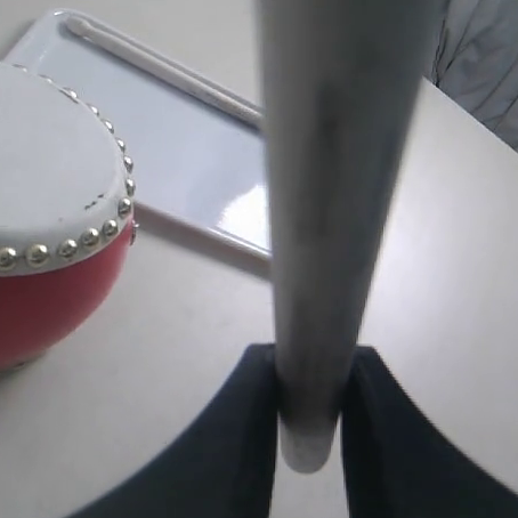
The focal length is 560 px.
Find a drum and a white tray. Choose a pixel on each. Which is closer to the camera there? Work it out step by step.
Drum: pixel (42, 186), depth ~ 23.5 cm
White tray: pixel (200, 159), depth ~ 47.9 cm
Comparison: 23.5 < 47.9
Answer: drum
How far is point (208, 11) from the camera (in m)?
0.668
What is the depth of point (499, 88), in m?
1.609
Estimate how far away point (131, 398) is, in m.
0.314
